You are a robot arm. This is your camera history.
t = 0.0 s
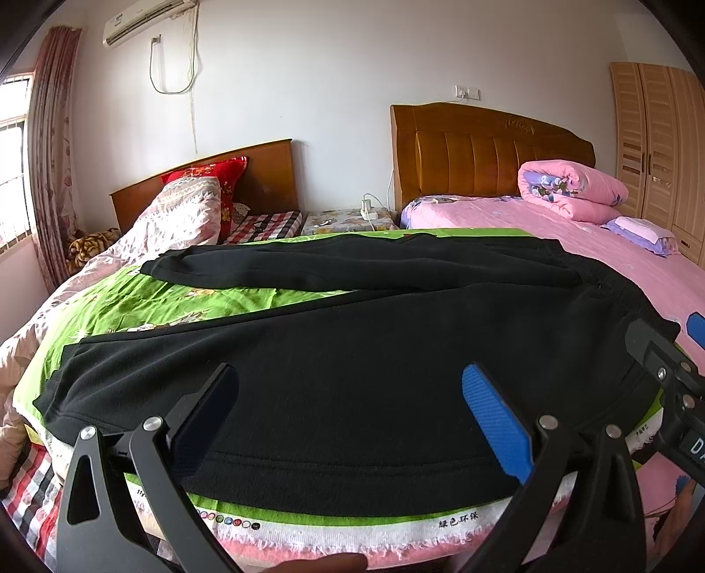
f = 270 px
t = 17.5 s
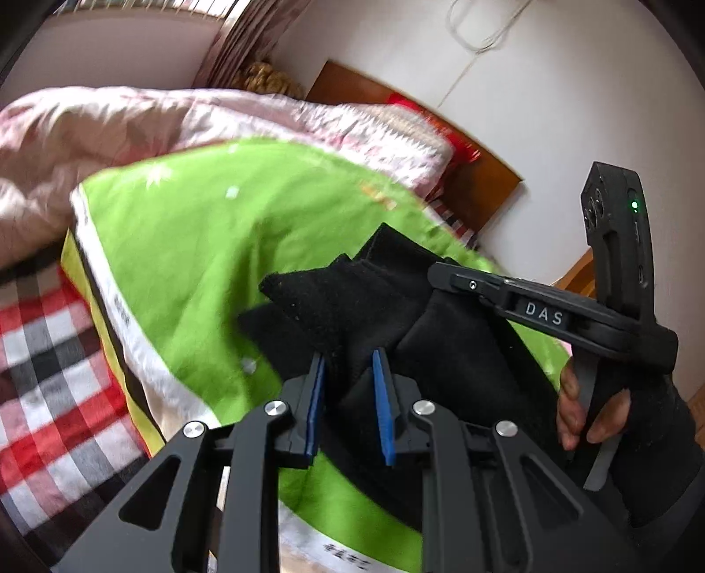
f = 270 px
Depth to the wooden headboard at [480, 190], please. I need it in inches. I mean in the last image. 53.3
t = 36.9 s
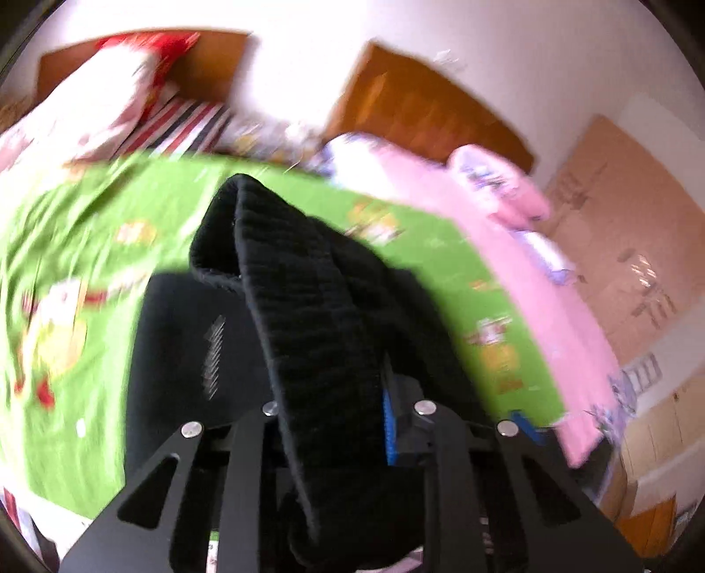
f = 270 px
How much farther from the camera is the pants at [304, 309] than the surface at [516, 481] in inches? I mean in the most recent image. 2.1
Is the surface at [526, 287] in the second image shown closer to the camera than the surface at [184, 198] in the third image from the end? yes
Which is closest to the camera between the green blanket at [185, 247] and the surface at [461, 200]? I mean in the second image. green blanket at [185, 247]
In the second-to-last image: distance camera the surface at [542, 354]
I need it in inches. 14.3
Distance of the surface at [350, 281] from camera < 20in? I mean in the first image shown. yes
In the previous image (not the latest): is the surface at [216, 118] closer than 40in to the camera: yes
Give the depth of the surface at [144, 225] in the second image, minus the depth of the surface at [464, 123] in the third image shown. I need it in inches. -48.7
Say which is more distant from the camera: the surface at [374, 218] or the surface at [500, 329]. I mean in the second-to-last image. surface at [374, 218]
